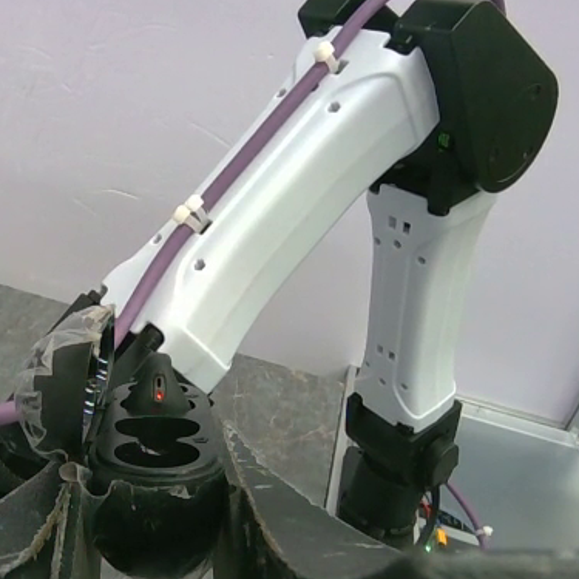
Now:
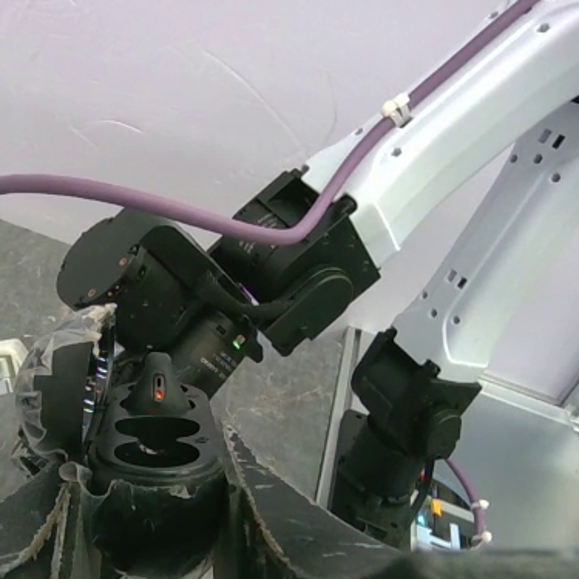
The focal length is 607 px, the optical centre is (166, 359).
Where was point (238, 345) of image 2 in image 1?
moved
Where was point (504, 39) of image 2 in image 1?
moved
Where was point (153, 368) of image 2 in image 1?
moved
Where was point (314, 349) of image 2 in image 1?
[316, 389]
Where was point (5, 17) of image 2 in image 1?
[7, 106]
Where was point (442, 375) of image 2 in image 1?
moved
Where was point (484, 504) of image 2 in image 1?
[488, 530]
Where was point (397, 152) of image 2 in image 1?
moved
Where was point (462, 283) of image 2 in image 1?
moved
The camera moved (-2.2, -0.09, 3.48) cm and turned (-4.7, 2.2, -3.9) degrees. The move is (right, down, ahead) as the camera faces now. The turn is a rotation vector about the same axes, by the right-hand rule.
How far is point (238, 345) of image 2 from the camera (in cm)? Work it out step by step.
Match in image 1: it moved, so can't triangulate
Depth ≈ 33.1 cm
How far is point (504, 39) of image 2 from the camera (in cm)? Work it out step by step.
Match in image 1: it moved, so can't triangulate
Depth ≈ 31.6 cm
